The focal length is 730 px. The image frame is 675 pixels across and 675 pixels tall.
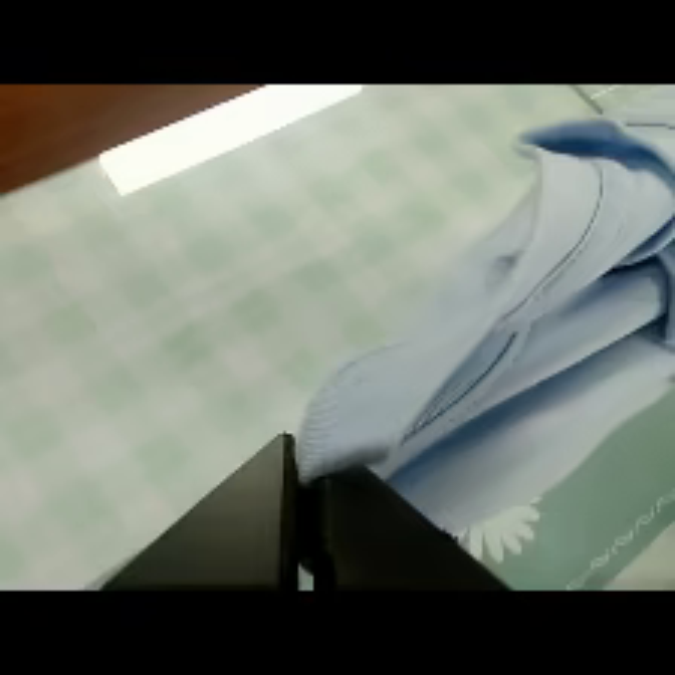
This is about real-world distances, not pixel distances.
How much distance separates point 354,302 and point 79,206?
0.285m

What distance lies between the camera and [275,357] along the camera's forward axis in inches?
26.85

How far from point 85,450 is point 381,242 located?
35.8 centimetres

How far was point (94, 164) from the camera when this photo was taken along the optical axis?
71.3cm

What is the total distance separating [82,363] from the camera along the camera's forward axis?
645 millimetres

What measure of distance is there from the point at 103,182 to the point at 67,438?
26.5cm

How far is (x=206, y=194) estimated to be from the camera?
74.0 centimetres

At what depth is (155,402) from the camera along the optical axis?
0.643m

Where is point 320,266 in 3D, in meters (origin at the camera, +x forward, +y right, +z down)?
(0.730, 0.006, -0.083)

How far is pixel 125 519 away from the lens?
59.7 cm

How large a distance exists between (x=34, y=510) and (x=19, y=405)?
0.304 feet

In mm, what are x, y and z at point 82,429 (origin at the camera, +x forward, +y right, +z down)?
(621, -199, 69)

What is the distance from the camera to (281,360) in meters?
0.682

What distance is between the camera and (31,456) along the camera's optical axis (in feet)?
1.983

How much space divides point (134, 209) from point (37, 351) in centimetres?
17.4

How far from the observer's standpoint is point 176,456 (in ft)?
2.057

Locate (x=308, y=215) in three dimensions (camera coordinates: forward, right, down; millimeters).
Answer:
(753, -6, -139)

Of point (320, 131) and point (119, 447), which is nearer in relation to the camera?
point (119, 447)

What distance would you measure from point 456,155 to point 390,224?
132 mm

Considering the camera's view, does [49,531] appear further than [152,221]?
No
